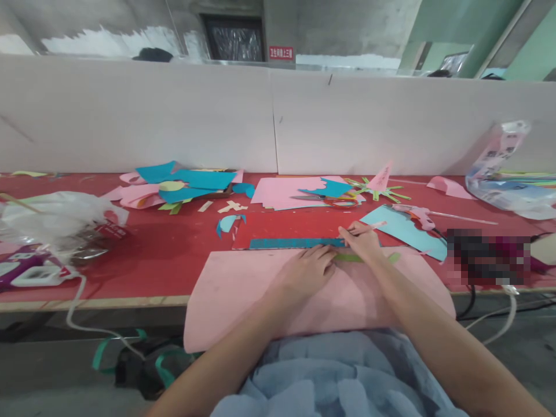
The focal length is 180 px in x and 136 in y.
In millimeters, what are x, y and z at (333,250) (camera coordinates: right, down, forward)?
(120, 119, 380)

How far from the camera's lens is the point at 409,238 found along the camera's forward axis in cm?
41.0

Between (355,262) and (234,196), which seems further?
(234,196)

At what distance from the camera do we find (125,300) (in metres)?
0.337

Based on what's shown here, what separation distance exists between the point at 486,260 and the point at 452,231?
0.314 ft

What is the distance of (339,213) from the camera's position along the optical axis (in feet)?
1.634

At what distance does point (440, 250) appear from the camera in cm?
37.4

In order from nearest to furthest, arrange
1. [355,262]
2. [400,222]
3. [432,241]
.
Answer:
[355,262], [432,241], [400,222]

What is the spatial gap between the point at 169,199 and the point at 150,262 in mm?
263

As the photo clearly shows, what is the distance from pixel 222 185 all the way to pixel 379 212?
51.6 centimetres

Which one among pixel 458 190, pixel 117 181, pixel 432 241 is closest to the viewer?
pixel 432 241

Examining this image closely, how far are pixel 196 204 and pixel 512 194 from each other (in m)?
0.981

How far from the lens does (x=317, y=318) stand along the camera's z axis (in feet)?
0.967

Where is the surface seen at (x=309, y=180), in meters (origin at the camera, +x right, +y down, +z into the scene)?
(0.123, -0.141, 0.685)

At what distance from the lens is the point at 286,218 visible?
19.43 inches

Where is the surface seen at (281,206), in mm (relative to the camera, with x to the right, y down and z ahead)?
(13, -8, 550)

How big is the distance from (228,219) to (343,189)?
1.290ft

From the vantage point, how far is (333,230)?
0.436 meters

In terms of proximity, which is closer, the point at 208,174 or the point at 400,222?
the point at 400,222

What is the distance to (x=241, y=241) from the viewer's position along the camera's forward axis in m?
0.437

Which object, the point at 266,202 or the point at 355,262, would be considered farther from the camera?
the point at 266,202

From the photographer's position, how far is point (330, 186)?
0.631 metres

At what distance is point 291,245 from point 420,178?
0.685 metres
